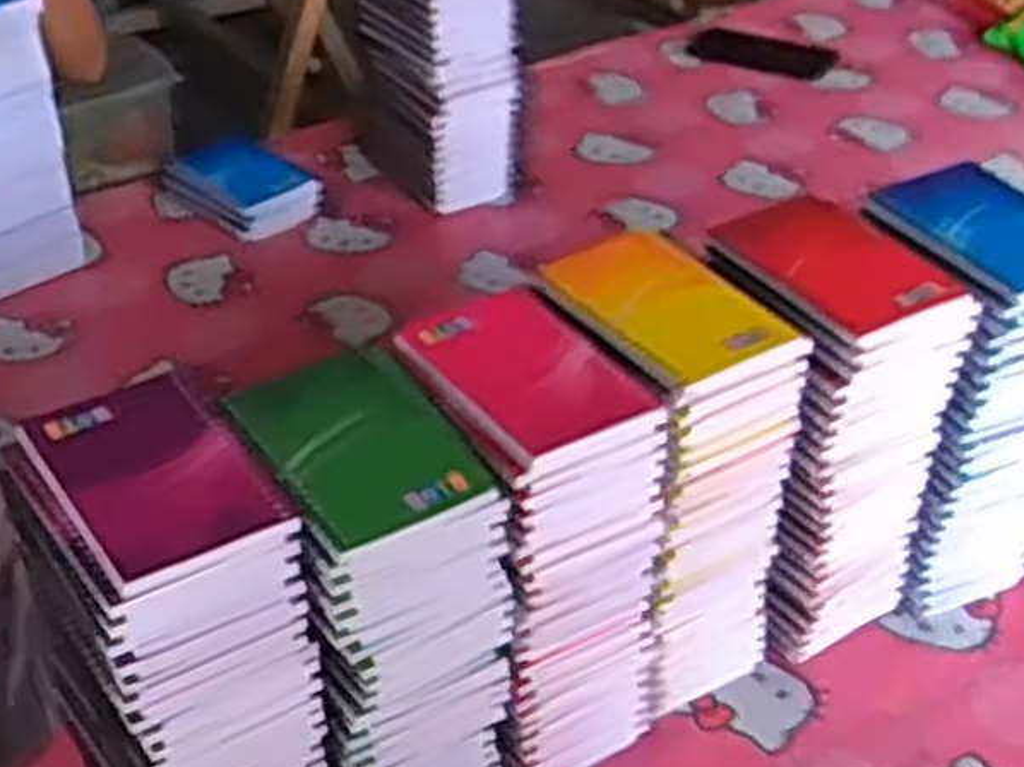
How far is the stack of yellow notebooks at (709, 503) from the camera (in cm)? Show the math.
Edge pixels: (619, 233), (737, 680)
Real span ≈ 27.3 cm
Apparent span = √((737 − 619)² + (680 − 233)²) = 462 px
Focal length ≈ 1360 px
Distance = focal length × real span / apparent span = 1360 × 27.3 / 462 = 80.4 cm
